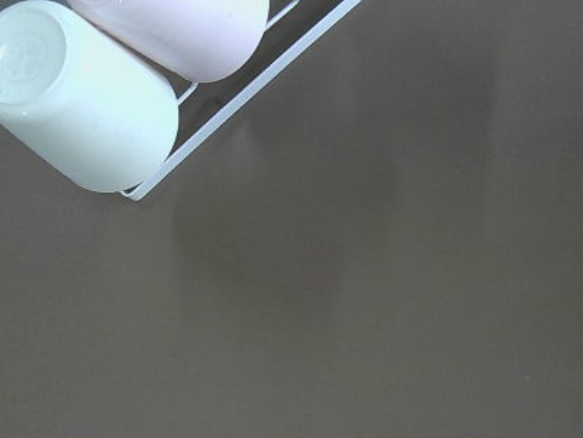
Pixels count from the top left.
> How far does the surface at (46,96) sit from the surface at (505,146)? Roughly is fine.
Approx. 26 centimeters
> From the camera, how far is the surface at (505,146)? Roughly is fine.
Approx. 41 centimeters
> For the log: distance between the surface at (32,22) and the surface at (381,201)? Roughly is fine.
Approx. 22 centimeters
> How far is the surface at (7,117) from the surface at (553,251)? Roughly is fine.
Approx. 30 centimeters
